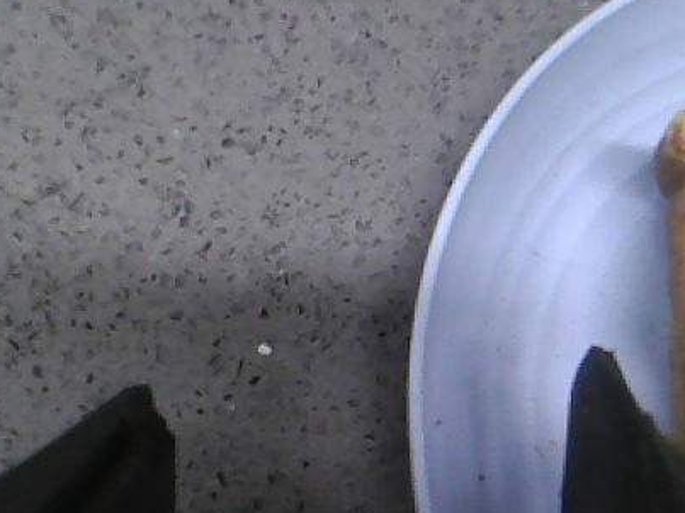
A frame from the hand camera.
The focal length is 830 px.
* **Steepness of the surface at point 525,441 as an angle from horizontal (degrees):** 20°
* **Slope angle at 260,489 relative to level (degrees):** 0°
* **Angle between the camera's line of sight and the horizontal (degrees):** 70°
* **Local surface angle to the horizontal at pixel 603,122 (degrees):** 39°
